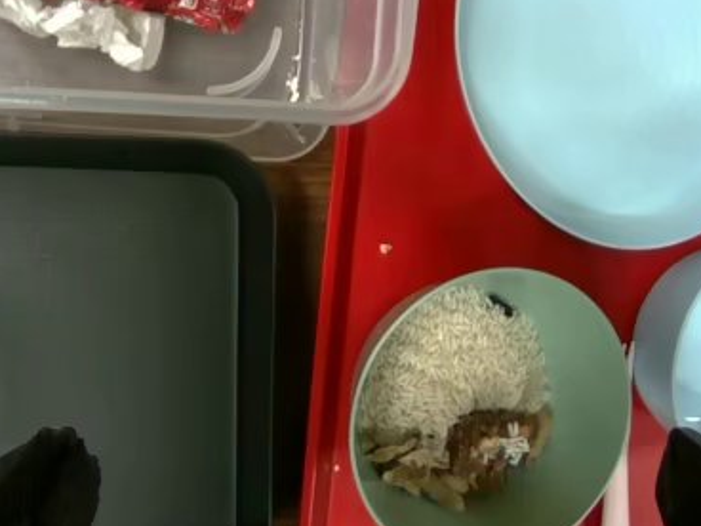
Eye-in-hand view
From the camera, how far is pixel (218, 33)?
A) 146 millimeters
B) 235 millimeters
B
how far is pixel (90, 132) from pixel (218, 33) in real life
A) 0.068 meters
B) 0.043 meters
A
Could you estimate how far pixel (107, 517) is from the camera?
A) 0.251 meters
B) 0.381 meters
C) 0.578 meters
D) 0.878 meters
A
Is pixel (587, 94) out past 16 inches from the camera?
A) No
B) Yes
A
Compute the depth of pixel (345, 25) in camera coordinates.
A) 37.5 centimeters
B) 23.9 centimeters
B
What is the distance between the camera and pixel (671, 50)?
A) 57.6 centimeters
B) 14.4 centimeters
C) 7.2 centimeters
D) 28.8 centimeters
D
